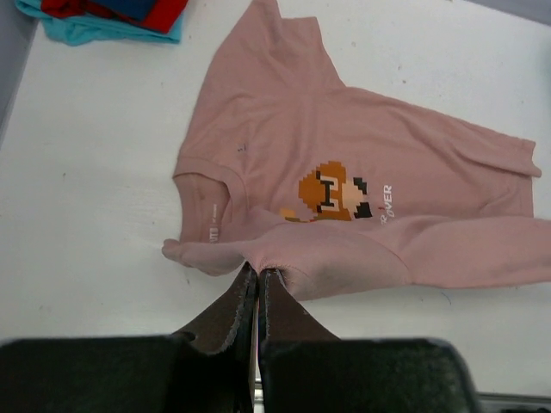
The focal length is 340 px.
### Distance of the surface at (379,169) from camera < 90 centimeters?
Yes

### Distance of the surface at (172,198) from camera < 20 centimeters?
No

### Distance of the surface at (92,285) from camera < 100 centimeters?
Yes

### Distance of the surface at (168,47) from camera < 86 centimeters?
Yes

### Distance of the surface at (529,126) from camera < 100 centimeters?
Yes

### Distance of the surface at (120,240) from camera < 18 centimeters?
No

